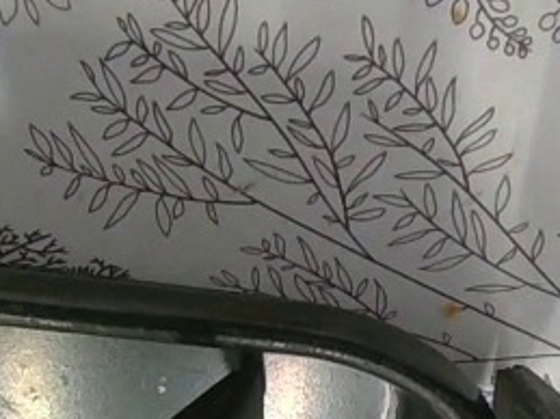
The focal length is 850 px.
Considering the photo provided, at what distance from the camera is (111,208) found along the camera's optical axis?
0.431 ft

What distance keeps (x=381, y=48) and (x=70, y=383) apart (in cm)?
8.1

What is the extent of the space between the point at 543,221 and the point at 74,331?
76mm

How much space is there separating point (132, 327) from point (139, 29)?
0.152 ft

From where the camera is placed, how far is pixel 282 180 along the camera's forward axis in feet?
0.419

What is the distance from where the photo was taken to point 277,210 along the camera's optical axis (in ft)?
0.428

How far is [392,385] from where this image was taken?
0.138m

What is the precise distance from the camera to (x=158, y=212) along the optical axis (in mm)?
132

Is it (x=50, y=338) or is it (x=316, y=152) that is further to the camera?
(x=50, y=338)

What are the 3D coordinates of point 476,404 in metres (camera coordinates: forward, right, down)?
(0.138, 0.033, 0.033)

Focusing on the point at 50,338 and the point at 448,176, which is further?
the point at 50,338

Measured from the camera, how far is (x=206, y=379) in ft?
0.488

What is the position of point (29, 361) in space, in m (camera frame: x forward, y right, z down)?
(0.149, -0.043, 0.026)

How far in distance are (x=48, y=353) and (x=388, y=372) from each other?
0.058 meters

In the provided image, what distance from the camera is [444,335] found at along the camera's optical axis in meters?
0.143

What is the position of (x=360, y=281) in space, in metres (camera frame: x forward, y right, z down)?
(0.137, 0.013, 0.012)

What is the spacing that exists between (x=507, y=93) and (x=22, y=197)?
0.238 feet

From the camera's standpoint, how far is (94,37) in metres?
0.117

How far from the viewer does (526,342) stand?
143 millimetres
